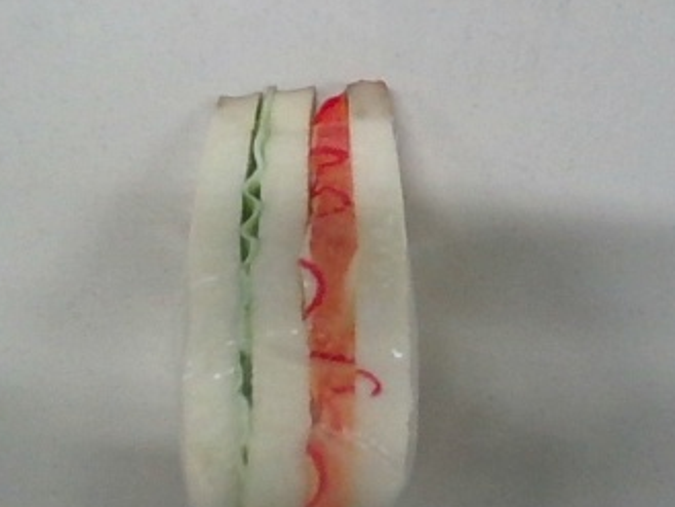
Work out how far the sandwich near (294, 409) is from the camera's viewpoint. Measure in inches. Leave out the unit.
6.2
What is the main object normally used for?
Eating as a snack or meal
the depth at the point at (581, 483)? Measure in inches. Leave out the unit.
9.7
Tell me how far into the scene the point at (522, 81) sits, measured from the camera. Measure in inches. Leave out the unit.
8.6
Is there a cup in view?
No, there isn't a cup in view.
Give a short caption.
Layered sandwich on a pale surface
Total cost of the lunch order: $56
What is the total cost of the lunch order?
$56
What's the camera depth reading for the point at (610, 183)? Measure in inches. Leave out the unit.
8.8
